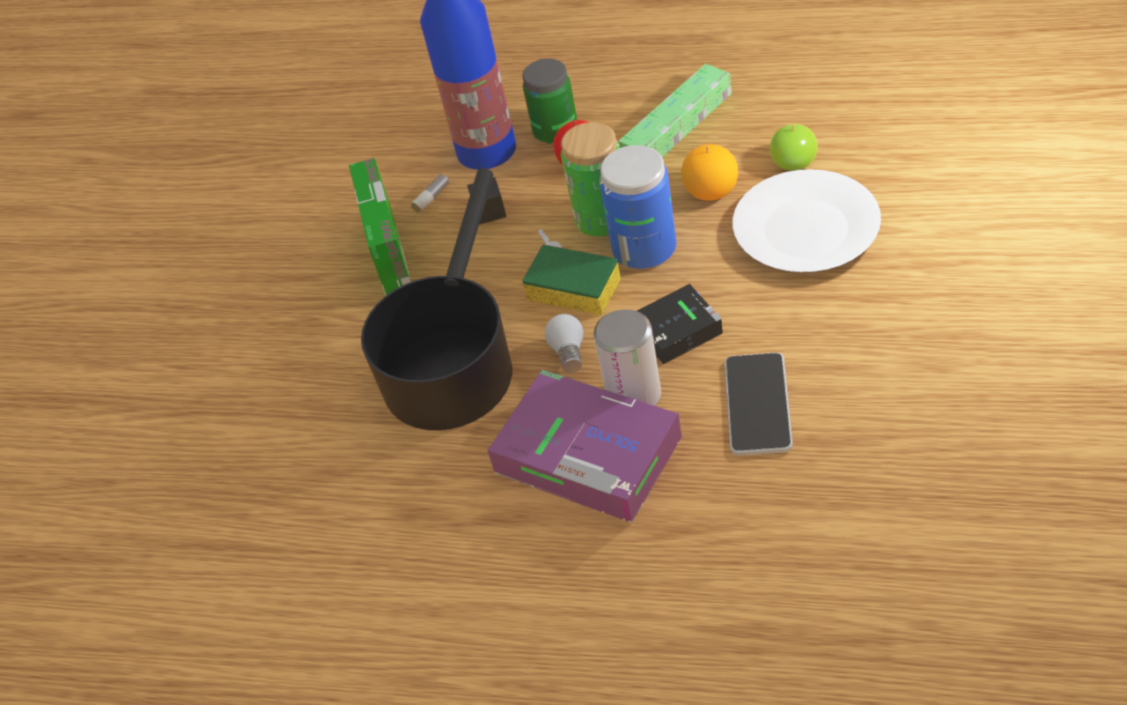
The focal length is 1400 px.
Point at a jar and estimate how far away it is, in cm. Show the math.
Pixel: (637, 206)
Endpoints: (628, 146), (648, 267)
Span in the image = sqrt((648 - 628)**2 + (267 - 146)**2) = 123 px
True span ~ 15.8 cm
Distance from the camera = focal length * true span / span in the image = 1400 * 15.8 / 123 = 179.8 cm
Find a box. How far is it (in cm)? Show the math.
Pixel: (585, 444)
Endpoints: (510, 415), (661, 470)
Span in the image = sqrt((661 - 510)**2 + (470 - 415)**2) = 161 px
True span ~ 18.8 cm
Distance from the camera = focal length * true span / span in the image = 1400 * 18.8 / 161 = 163.5 cm
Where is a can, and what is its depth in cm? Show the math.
Pixel: (628, 355)
Endpoints: (619, 310), (632, 397)
Span in the image = sqrt((632 - 619)**2 + (397 - 310)**2) = 88 px
True span ~ 10.3 cm
Distance from the camera = focal length * true span / span in the image = 1400 * 10.3 / 88 = 163.9 cm
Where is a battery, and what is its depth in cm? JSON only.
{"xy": [430, 193], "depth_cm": 195.1}
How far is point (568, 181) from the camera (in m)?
1.812
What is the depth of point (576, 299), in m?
1.765
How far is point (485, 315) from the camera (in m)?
1.744
